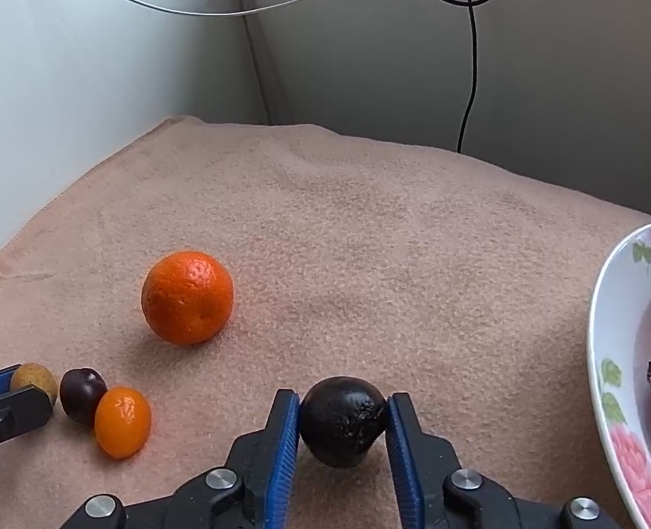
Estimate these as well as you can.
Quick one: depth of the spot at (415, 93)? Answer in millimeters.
364
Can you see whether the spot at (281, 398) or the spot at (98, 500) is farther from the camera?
spot at (281, 398)
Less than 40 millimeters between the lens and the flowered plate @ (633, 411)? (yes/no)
no
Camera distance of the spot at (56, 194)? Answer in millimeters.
292
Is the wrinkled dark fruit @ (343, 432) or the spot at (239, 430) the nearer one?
wrinkled dark fruit @ (343, 432)
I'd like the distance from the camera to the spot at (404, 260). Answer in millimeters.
182
